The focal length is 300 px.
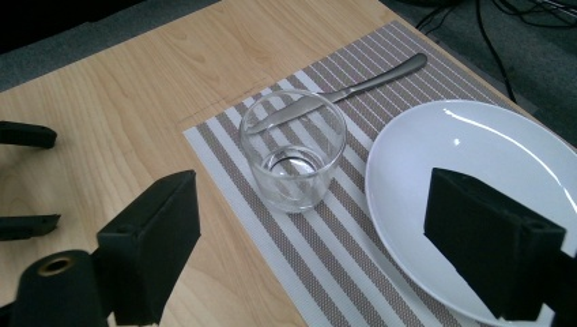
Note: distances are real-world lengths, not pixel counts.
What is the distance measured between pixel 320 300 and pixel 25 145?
0.305 m

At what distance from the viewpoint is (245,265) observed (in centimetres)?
24.3

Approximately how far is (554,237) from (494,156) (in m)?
0.261

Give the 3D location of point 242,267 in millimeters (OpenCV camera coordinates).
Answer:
(-36, 85, 242)

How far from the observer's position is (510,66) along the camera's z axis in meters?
1.180

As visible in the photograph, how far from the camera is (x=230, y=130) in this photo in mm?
302

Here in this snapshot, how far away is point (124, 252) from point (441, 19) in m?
1.584

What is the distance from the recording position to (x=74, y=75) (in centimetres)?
33.9

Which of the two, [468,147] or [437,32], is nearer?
[468,147]

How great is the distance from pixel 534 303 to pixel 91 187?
0.318m

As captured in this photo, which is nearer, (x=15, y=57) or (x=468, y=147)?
(x=468, y=147)

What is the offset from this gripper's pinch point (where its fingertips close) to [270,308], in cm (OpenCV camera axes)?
(-2.2, 10.3, 11.5)

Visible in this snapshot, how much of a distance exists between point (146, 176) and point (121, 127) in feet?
0.222

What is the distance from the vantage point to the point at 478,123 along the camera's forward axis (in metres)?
0.291

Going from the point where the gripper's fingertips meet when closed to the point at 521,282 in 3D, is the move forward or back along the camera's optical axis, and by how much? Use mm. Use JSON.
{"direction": "back", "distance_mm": 47}

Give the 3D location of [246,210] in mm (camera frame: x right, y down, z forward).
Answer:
(-36, 41, 263)

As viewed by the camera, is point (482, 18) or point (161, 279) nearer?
point (161, 279)

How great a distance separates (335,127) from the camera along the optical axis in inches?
8.80

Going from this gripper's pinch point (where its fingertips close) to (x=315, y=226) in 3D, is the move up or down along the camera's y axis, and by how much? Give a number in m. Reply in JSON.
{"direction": "down", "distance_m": 0.046}

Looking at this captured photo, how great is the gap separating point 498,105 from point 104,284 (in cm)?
37.7

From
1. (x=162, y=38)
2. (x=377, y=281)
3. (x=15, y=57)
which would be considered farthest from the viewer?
(x=15, y=57)

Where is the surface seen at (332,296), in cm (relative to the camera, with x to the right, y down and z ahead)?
(3.6, 10.3, 23.1)

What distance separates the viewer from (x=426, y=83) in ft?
1.078

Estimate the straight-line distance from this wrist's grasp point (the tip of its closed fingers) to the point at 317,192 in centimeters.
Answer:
12.6

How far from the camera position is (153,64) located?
345mm

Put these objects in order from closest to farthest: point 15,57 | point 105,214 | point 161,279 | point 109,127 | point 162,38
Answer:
point 161,279 < point 105,214 < point 109,127 < point 162,38 < point 15,57

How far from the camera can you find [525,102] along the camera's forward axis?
1099 millimetres
